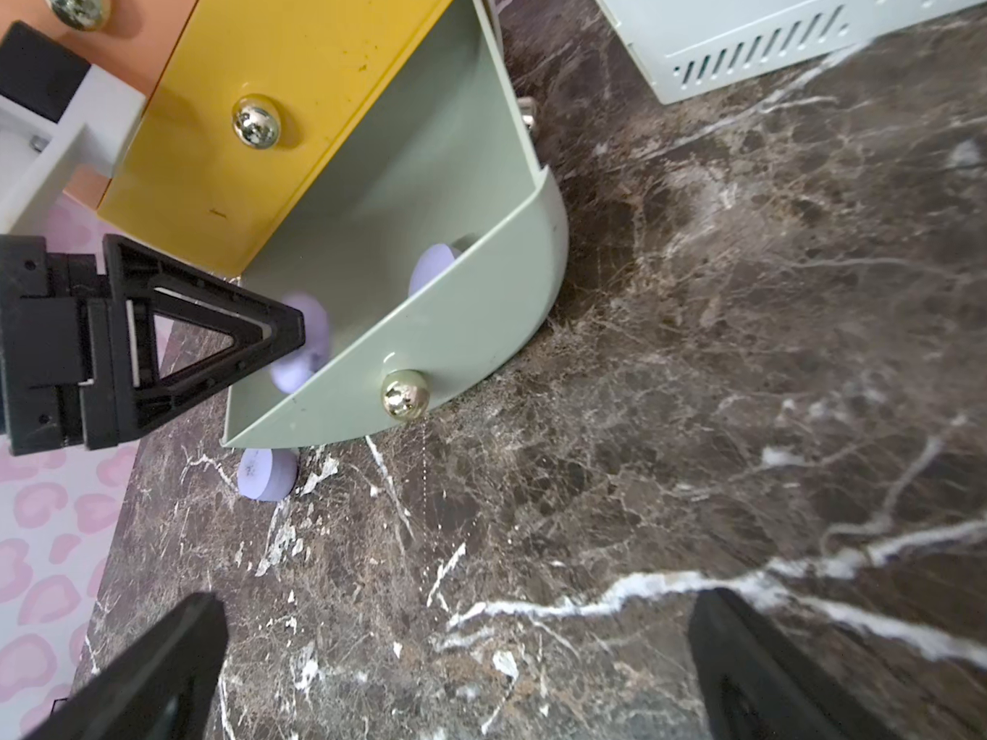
The gap from the gripper tips to the metal knob located at (405,394) is around 13.0 centimetres.
